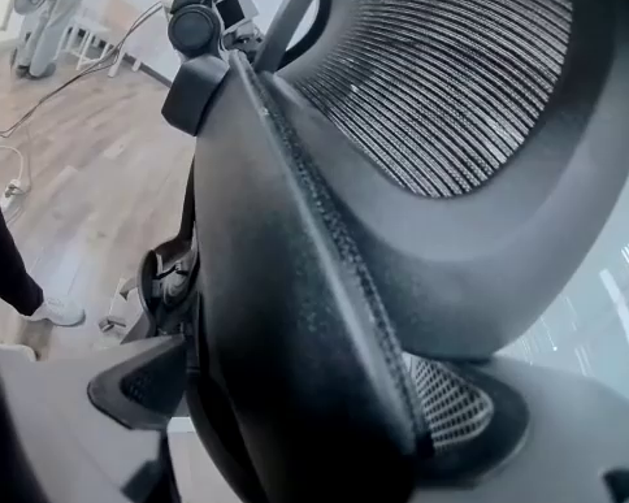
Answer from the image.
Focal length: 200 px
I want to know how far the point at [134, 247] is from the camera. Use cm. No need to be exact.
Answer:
That's 76 cm.
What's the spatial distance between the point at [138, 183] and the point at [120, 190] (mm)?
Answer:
It's about 141 mm.
